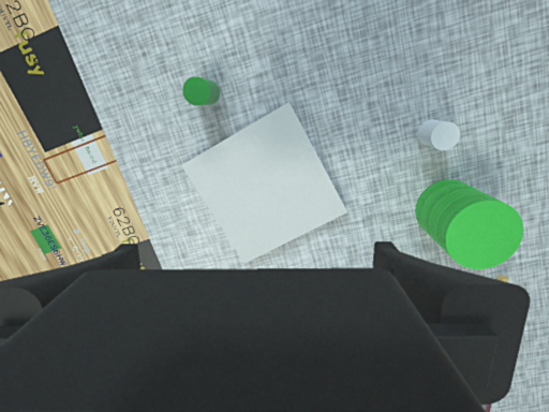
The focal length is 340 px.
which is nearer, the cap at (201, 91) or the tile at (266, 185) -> The cap.
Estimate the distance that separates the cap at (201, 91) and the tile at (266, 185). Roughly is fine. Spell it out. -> Seven centimetres.
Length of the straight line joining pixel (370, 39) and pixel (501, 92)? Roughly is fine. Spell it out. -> Nine centimetres.
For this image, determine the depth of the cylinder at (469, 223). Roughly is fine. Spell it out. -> Nineteen centimetres.
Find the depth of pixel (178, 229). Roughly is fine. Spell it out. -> Twenty-five centimetres.
